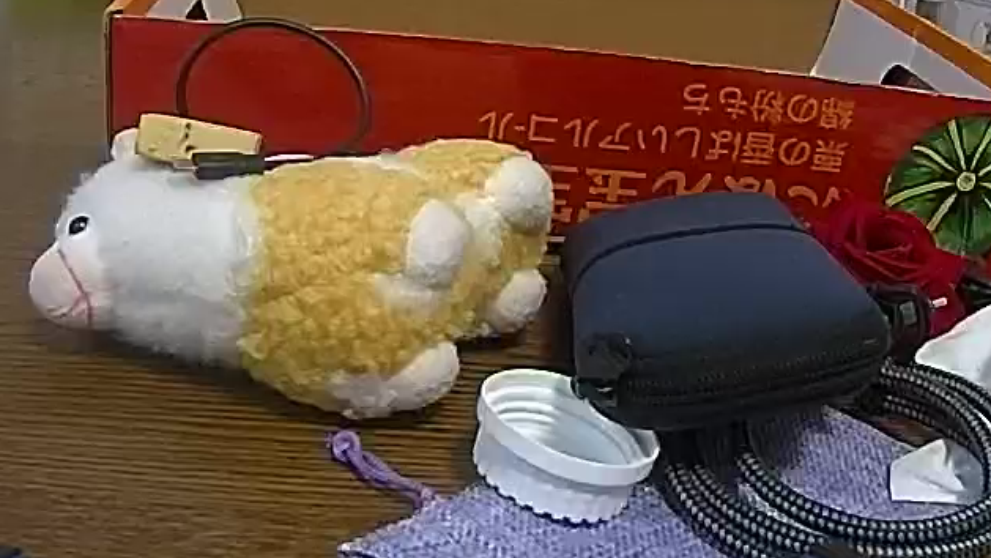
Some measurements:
Question: Suppose the left side of the image were blacked out. Would the dark zip pouch be hidden?
Answer: No.

Question: To widen the gap between the dark zip pouch and the white bottle cap at pixel <561, 448> by moving only the dark zip pouch, should it be shoved left or right in the image?
Answer: Right.

